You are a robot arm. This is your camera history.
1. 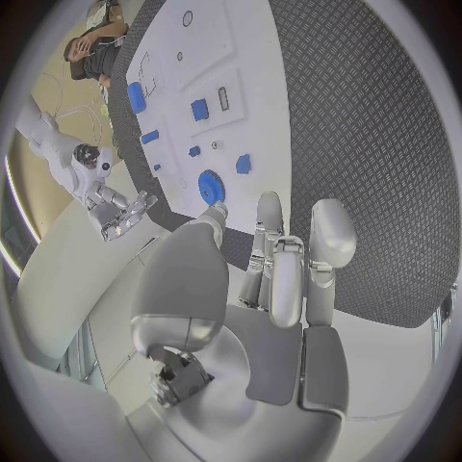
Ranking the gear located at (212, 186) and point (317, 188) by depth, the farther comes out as the gear located at (212, 186).
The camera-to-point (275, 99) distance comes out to 11.0 centimeters.
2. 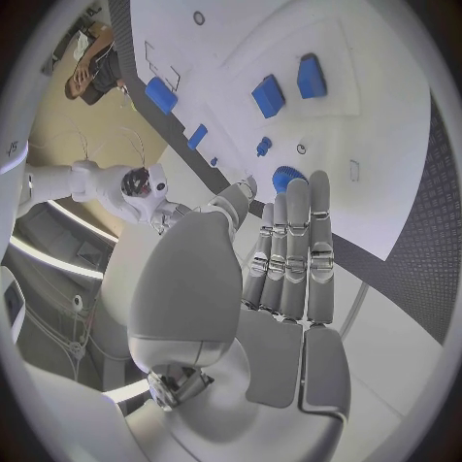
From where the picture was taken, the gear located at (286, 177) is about 15.7 centimeters away.
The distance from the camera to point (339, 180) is 10.4 centimeters.
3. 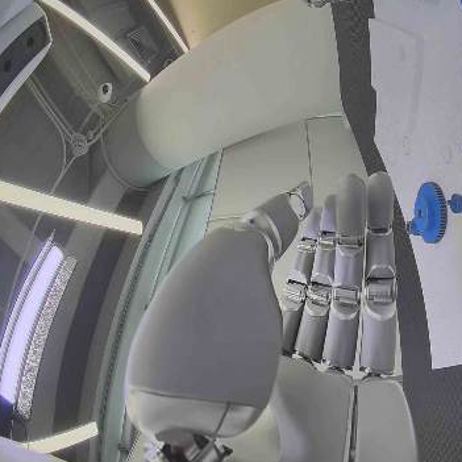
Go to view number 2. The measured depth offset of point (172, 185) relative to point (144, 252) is 16.6 centimeters.
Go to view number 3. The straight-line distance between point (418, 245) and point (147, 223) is 161.4 centimeters.
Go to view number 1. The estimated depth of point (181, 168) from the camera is 25.6 centimeters.
